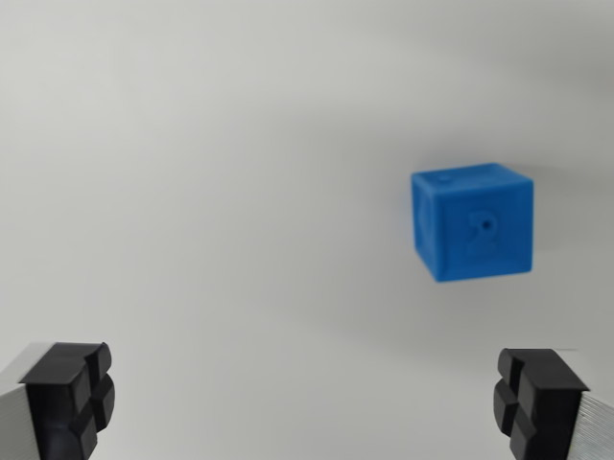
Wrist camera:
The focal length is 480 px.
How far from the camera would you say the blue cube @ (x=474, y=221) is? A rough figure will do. About 0.27m from the camera.
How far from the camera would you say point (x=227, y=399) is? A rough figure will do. About 0.36m from the camera.
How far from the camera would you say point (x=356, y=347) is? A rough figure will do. About 0.35m from the camera.
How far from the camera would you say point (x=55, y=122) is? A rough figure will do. About 0.30m from the camera.
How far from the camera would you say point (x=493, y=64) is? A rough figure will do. About 0.29m from the camera.
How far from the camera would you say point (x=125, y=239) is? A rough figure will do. About 0.32m from the camera.
